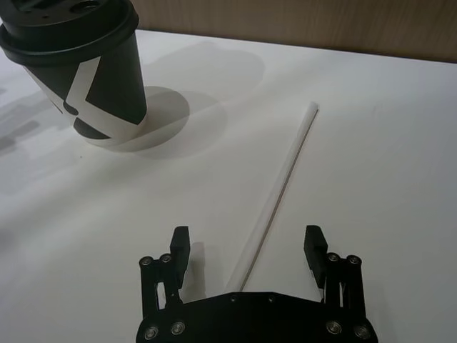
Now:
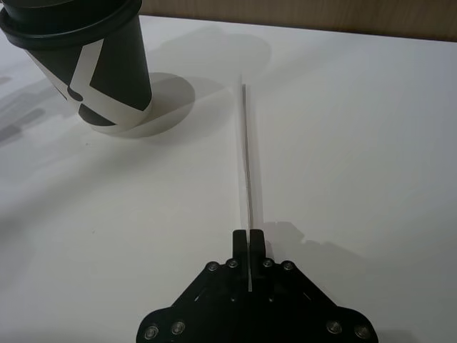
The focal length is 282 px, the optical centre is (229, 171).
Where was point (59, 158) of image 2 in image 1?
[53, 170]
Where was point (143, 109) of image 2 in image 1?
[137, 123]
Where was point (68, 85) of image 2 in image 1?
[64, 99]
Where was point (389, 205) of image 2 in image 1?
[378, 220]
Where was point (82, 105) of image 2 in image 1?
[77, 119]
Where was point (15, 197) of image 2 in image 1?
[7, 210]
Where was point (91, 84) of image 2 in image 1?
[86, 99]
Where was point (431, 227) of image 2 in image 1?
[419, 242]
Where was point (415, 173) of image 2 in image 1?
[404, 188]
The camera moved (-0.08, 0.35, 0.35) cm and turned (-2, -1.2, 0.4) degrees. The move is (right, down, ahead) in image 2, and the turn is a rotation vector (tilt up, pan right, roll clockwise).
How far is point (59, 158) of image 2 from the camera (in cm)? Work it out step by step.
Same point in image 1: (53, 170)
Lens distortion: small
With the camera's turn undone = (53, 170) rotated by (2, 1.2, -0.4) degrees = (61, 161)
Shift in y = 161 - 158 = 3 px, too small to triangulate
Depth ~ 23.2 cm
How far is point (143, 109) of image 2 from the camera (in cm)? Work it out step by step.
Same point in image 1: (137, 123)
Lens distortion: small
With the camera's turn undone = (137, 123) rotated by (2, 1.2, -0.4) degrees = (143, 114)
Shift in y = 114 - 109 = 5 px, too small to triangulate
Depth ~ 24.2 cm
